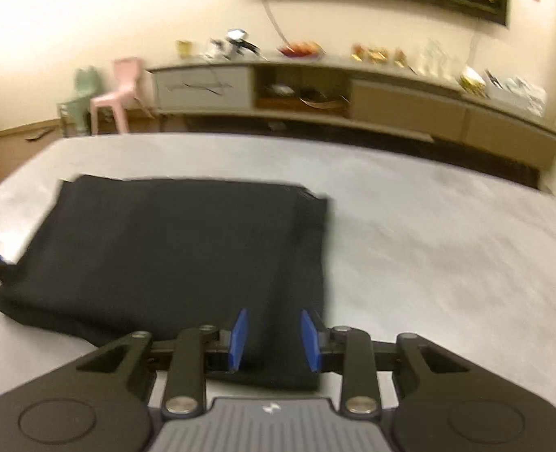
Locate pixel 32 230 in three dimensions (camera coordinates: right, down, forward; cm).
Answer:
(-35.8, -0.2, 33.6)

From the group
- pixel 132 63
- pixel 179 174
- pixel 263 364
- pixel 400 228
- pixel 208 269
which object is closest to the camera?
pixel 263 364

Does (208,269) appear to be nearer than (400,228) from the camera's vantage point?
Yes

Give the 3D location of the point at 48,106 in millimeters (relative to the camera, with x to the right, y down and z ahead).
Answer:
(-2197, -1213, 2135)

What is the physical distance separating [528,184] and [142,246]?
6.116 feet

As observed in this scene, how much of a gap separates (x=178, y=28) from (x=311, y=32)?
85.7 centimetres

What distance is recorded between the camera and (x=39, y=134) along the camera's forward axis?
210.1 cm

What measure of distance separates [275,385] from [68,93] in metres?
2.916

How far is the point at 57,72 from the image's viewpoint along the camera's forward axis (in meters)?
1.891

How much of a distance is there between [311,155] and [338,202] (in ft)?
0.395

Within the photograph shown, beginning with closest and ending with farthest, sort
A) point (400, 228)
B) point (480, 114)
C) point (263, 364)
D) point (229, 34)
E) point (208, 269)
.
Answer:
1. point (263, 364)
2. point (208, 269)
3. point (400, 228)
4. point (480, 114)
5. point (229, 34)

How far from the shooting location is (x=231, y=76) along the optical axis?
139.1cm

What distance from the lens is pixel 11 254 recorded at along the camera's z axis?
29.9cm

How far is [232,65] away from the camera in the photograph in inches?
53.37

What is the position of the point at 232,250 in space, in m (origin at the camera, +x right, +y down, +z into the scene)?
(-0.037, 0.020, 0.250)

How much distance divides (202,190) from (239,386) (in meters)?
0.201

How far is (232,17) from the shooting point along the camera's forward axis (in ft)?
4.852

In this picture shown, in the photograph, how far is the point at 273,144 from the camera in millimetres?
480

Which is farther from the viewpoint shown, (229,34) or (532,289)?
(229,34)

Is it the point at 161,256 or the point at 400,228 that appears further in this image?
the point at 400,228

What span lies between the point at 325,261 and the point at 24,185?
588 mm

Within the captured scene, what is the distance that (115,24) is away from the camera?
1.600 metres

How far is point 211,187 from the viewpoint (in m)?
0.315
